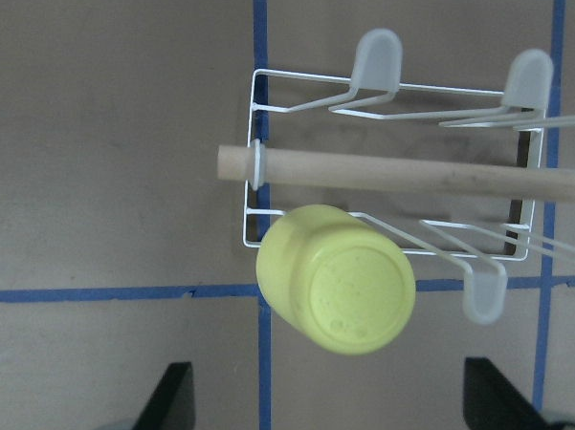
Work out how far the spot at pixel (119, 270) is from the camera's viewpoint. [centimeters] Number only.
34.3
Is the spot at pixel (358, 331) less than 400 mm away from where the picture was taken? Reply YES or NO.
YES
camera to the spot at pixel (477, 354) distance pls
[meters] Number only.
0.378
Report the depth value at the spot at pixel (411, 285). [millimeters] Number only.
196
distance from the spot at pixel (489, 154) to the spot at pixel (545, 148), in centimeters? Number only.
4.8
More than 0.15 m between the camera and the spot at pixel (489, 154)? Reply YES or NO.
YES
